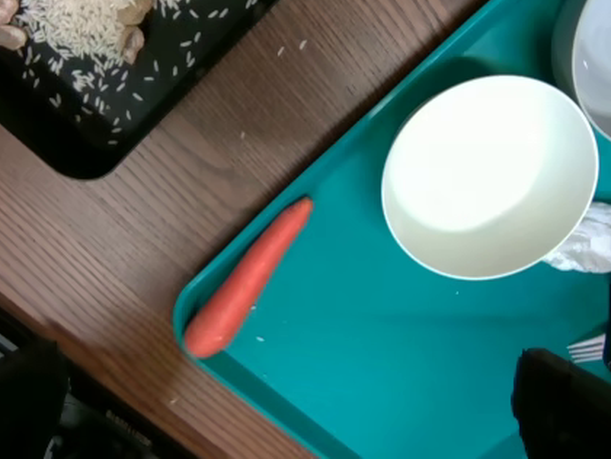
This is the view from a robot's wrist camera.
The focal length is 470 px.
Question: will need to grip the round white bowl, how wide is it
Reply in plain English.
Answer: Just about 11.9 centimetres.

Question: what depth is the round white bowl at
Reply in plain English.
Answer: Somewhere near 30.1 centimetres.

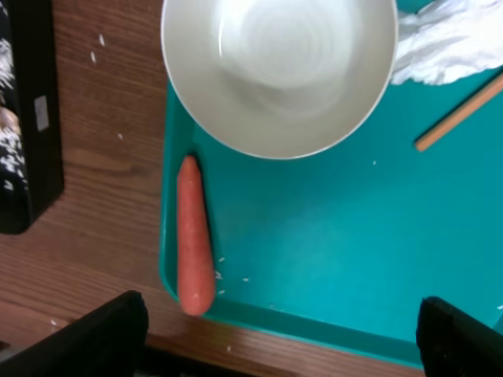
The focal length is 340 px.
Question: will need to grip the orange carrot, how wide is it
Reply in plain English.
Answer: Just about 2.4 centimetres.

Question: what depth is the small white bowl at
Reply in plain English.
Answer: Somewhere near 21.5 centimetres.

